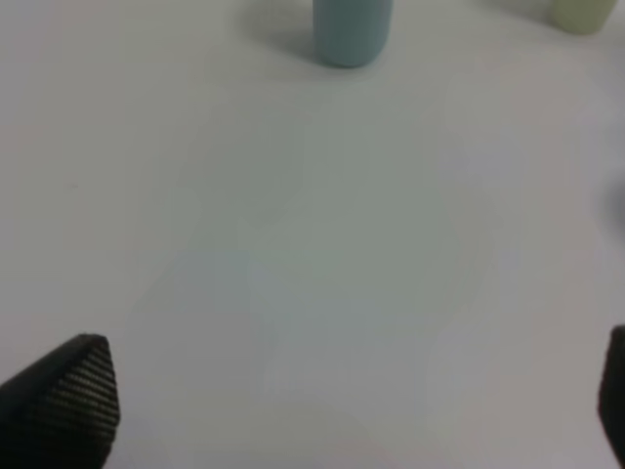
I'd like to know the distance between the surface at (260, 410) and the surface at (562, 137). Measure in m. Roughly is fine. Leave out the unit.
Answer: 0.29
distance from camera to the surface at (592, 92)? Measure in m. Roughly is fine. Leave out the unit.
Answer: 0.46
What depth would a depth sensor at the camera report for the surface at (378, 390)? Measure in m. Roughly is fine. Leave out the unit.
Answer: 0.31
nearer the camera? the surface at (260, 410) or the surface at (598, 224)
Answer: surface at (260, 410)
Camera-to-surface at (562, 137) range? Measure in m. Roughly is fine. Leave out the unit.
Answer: 0.43
